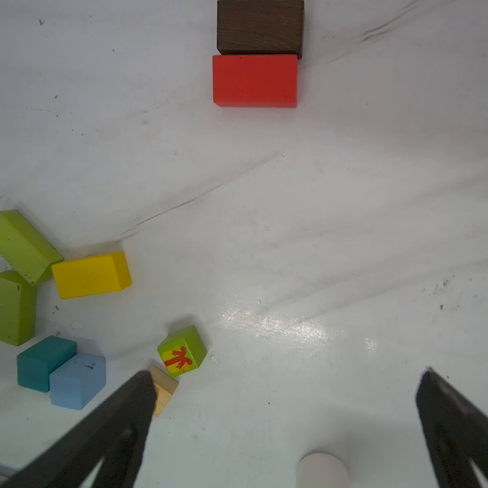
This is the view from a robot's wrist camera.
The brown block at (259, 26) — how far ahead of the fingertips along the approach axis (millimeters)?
162 millimeters in the pointing direction.

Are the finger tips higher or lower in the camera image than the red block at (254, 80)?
In the camera image, the finger tips appear lower than the red block at (254, 80).

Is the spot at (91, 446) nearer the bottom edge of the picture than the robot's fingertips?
Yes.

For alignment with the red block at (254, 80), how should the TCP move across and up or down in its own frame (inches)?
The in-plane displacement from the gripper axis to the red block at (254, 80) amounts to 0.7 inches to the left and 3.5 inches up.

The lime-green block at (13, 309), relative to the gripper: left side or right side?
Pretty sure it's left.

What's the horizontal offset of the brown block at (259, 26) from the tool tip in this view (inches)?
For the brown block at (259, 26): 0.5 inches to the left.

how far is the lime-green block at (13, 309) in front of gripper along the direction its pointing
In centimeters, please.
13.4 centimeters ahead.

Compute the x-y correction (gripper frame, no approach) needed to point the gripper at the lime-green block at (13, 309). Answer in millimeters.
The sideways and vertical offset from the gripper's axis to the lime-green block at (13, 309) is 246 millimeters to the left and 85 millimeters down.

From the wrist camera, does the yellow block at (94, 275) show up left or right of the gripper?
For the yellow block at (94, 275), it's left.

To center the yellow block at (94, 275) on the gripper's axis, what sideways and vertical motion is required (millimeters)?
In the gripper frame, pointing the fingers straight at the yellow block at (94, 275) calls for a shift of 160 millimeters to the left and 49 millimeters down.

